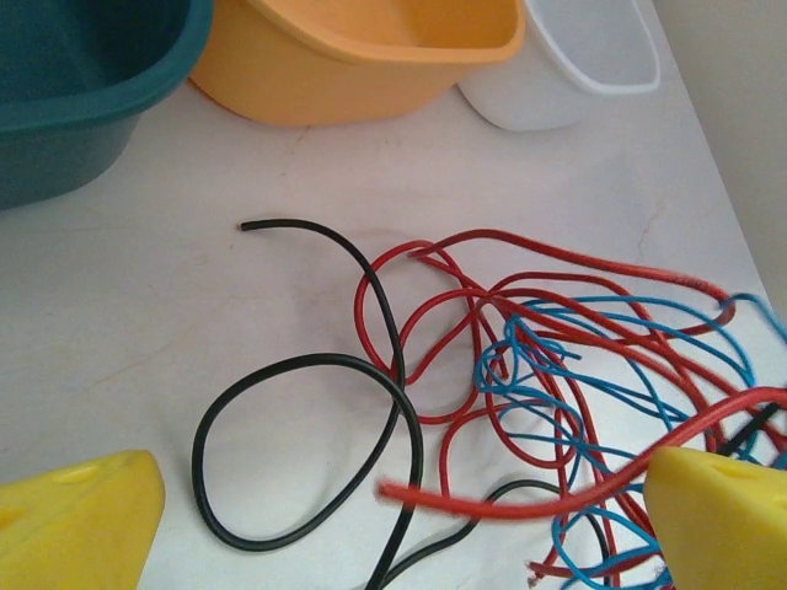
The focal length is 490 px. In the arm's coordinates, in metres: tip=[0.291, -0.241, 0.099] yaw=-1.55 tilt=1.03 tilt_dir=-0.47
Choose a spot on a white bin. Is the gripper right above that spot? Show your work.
White bin: at (578, 73)
Where the gripper would land: (244, 486)
Gap right in the picture ≈ 0.124 m
Gap up in the picture ≈ 0.194 m
Picture right, in the arm's axes = (cos(yaw), sin(yaw)) = (cos(-1.55), sin(-1.55)) = (0.021, -1.000)
Picture up, in the arm's axes = (-sin(yaw), cos(yaw)) = (1.000, 0.021)
Move = gap right · picture right + gap up · picture up = 0.124 · (0.021, -1.000) + 0.194 · (1.000, 0.021) = (0.197, -0.120) m
New position = tip + move = (0.291, -0.241) + (0.197, -0.120) = (0.488, -0.361) m
Distance to move = √(0.197² + (-0.120)²) = 0.231 m
Lined up (within 0.02 m)? 0.231 ≥ 0.02, so no
